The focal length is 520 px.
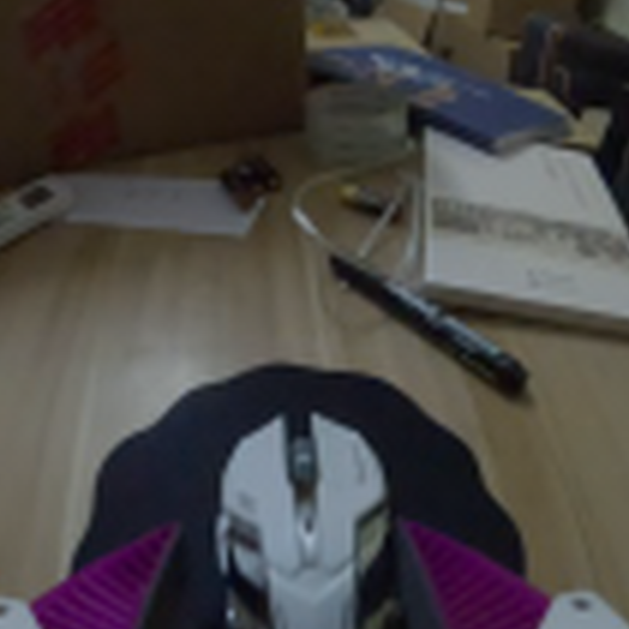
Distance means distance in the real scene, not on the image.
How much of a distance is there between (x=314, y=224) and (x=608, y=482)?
0.269 metres

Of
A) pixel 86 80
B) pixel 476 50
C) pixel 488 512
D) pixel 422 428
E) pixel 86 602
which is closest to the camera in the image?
pixel 86 602

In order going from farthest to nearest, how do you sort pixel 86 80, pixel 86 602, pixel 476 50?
pixel 476 50 > pixel 86 80 > pixel 86 602

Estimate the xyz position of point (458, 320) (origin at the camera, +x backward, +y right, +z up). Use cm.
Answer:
(-29.5, 8.3, -0.3)

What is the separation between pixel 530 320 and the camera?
317mm

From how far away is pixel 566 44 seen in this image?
138.7 cm

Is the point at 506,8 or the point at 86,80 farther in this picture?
the point at 506,8

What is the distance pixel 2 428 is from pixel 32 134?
30.7 centimetres

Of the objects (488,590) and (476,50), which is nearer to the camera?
(488,590)

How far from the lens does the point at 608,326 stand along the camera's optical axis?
0.307 meters

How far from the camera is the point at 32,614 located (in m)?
0.087

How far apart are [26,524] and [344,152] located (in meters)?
0.376

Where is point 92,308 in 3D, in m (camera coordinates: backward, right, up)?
(-0.326, -0.146, 0.005)

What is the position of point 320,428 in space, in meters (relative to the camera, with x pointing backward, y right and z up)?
(-0.221, 0.003, -0.048)

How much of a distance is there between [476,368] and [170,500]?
6.91 inches

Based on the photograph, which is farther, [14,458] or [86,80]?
[86,80]

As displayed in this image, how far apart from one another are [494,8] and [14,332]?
204.6 centimetres

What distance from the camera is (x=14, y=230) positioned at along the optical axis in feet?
1.246

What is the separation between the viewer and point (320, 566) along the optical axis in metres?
0.169

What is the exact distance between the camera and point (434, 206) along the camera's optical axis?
0.379 meters

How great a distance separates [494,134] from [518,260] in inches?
6.90

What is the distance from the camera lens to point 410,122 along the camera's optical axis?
501 mm

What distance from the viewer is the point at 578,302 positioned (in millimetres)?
309
